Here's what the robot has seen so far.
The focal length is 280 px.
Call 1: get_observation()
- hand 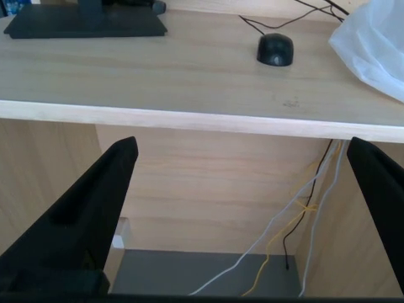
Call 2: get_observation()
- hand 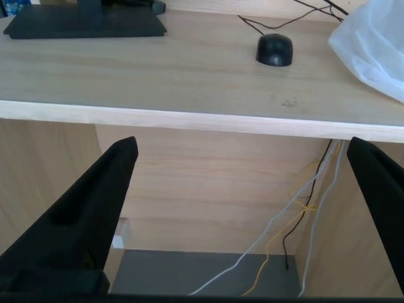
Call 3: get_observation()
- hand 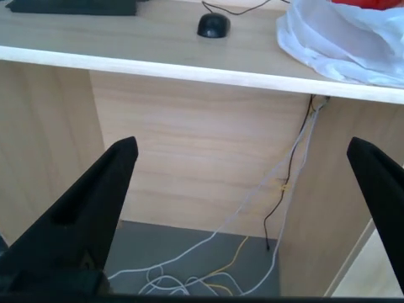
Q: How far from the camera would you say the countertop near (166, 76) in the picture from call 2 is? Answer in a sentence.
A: The distance from the camera to the countertop near (166, 76) in the picture from call 2 is 12.2 inches.
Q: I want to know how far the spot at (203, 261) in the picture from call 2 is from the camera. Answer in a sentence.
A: In camera coordinates, the spot at (203, 261) in the picture from call 2 has a depth of 45.2 inches.
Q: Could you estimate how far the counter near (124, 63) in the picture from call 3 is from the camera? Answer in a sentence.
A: Relative to the camera, the counter near (124, 63) in the picture from call 3 sits at a depth of 12.7 inches.
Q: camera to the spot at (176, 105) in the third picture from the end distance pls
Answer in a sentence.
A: The spot at (176, 105) in the third picture from the end lies at roughly 9.6 inches from the camera.
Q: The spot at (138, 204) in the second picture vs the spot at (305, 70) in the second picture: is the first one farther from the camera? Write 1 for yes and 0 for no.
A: 1
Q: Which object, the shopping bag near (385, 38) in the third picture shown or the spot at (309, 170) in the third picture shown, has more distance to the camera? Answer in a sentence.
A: Measured from the camera, the farther of the shopping bag near (385, 38) in the third picture shown and the spot at (309, 170) in the third picture shown is the spot at (309, 170) in the third picture shown.
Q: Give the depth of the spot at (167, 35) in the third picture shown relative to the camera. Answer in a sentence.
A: In camera coordinates, the spot at (167, 35) in the third picture shown has a depth of 17.8 inches.
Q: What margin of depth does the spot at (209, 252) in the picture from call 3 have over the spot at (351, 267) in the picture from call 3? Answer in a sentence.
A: Seen from the camera, the spot at (209, 252) in the picture from call 3 lies further off than the spot at (351, 267) in the picture from call 3 by about 25.3 inches.
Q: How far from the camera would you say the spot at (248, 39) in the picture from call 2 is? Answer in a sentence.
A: The spot at (248, 39) in the picture from call 2 is at a depth of 18.2 inches.
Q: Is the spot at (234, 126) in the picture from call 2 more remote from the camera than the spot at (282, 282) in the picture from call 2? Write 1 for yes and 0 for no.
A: 0
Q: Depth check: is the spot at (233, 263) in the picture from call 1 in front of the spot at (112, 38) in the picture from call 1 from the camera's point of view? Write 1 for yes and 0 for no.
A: 0
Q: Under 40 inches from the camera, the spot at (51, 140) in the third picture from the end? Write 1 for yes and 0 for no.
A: 1
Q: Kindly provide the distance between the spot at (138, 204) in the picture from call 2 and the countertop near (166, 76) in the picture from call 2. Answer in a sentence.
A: The spot at (138, 204) in the picture from call 2 and the countertop near (166, 76) in the picture from call 2 are 31.9 inches apart.
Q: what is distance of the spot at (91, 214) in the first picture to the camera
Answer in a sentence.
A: Looking through the camera, the spot at (91, 214) in the first picture is about 3.4 inches away.
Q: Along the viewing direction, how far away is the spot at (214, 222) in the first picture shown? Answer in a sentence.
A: The spot at (214, 222) in the first picture shown has a depth from the camera of 42.2 inches.
